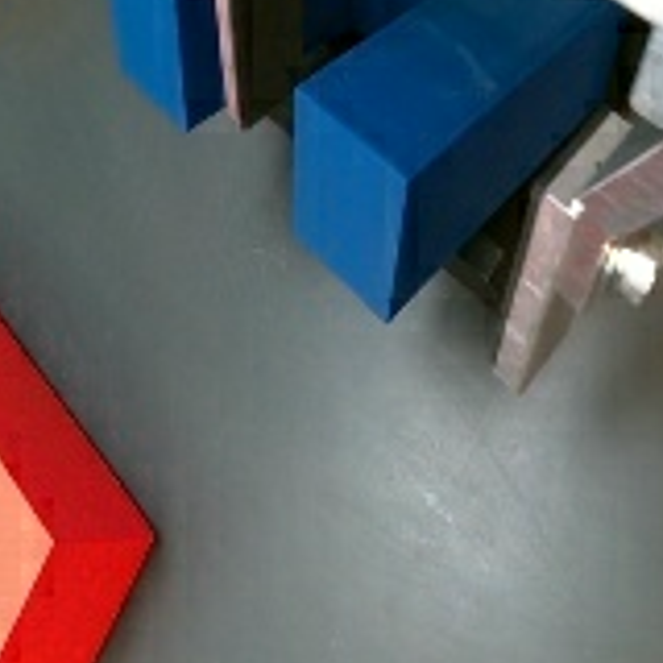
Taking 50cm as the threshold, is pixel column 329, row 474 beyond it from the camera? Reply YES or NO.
NO
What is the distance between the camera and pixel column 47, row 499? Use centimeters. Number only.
20.8
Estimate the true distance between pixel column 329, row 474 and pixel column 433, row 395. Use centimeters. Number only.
4.0
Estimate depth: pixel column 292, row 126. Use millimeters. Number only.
230
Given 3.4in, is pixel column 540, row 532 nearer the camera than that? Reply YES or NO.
NO
